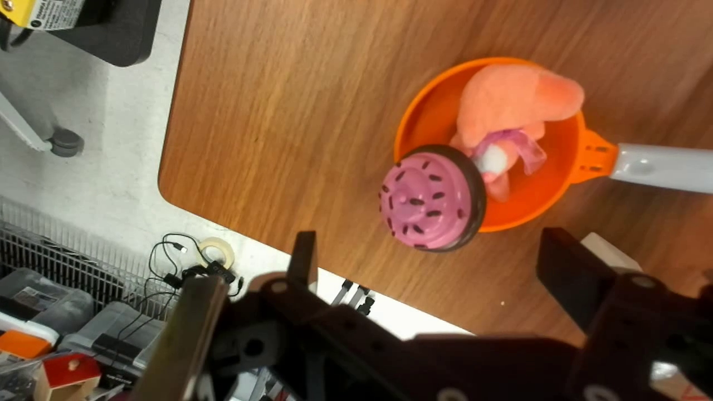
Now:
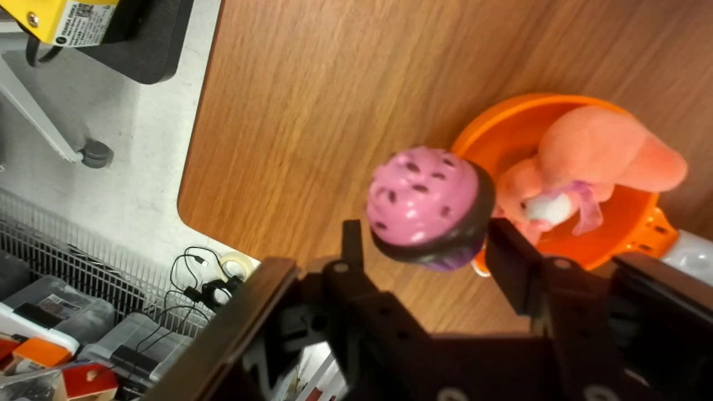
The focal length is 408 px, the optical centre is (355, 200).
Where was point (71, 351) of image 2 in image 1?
[51, 342]
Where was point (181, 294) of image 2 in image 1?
[161, 281]
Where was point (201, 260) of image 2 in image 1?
[180, 247]
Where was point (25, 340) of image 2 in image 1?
[3, 333]
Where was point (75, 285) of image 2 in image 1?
[51, 277]
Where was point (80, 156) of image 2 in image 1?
[49, 145]
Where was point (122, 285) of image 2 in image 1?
[100, 274]
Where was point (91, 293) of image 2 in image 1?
[68, 284]
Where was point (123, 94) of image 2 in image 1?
[91, 80]
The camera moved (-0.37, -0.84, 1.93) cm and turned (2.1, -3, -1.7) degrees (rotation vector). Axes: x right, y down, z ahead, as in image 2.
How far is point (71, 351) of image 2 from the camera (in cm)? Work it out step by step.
Same point in image 1: (51, 342)
Lens distortion: small
Corrected for the turn = (51, 342) rotated by (-2.1, 3, 1.7) degrees = (75, 345)
Disparity in y = 345 - 351 = -6 px, too small to triangulate
Depth ≈ 109.0 cm
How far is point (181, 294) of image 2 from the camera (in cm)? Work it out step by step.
Same point in image 1: (161, 281)
Lens distortion: small
Corrected for the turn = (161, 281) rotated by (-2.1, 3, 1.7) degrees = (183, 289)
Disparity in y = 289 - 294 = -5 px, too small to triangulate
Depth ≈ 131.0 cm
